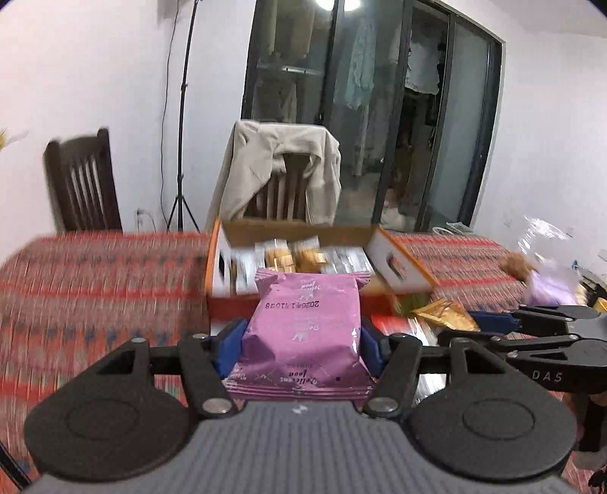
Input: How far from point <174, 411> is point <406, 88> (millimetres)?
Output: 3304
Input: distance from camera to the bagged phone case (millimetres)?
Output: bagged phone case not found
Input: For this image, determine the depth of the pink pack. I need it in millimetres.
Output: 124
